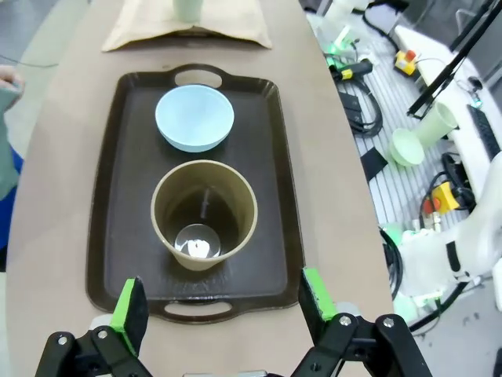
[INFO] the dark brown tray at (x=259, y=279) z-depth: 37.5 cm
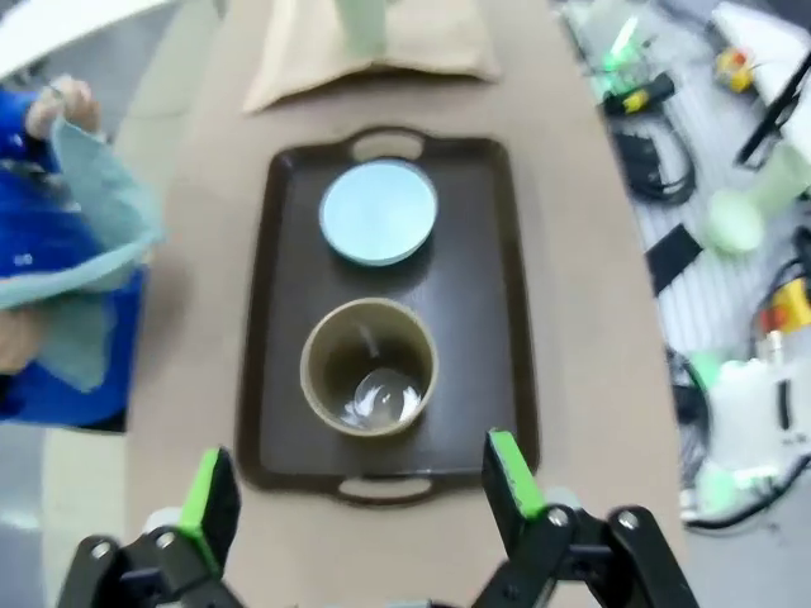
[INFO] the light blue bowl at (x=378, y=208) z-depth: 45.5 cm
